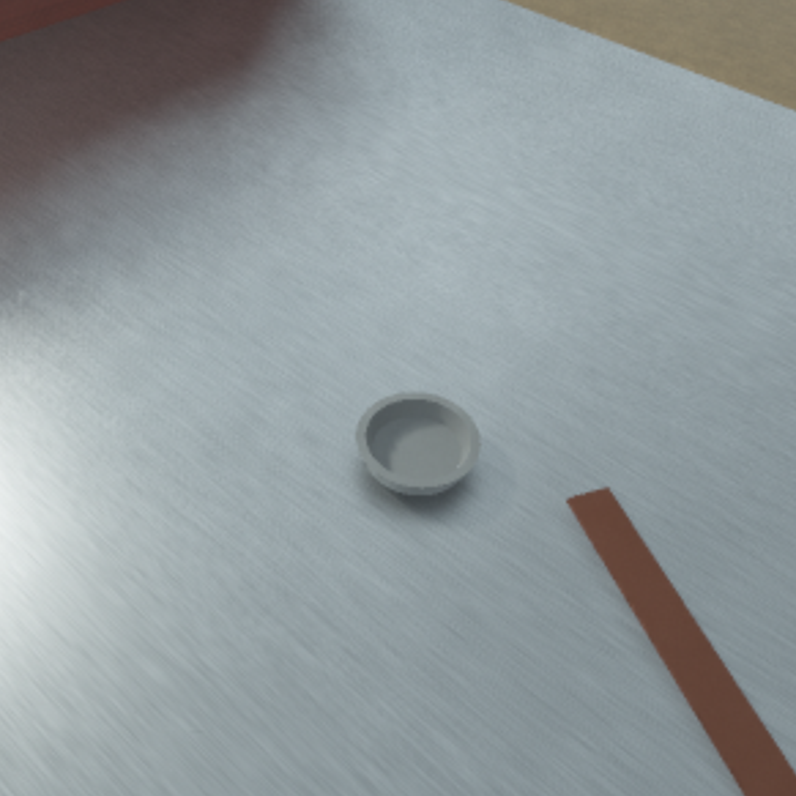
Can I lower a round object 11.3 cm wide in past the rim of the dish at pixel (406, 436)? No
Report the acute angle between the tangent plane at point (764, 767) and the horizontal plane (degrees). 0°
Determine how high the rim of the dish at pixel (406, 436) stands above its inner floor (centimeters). 1.0 cm
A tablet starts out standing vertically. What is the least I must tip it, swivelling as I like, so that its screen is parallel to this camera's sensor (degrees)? 47°
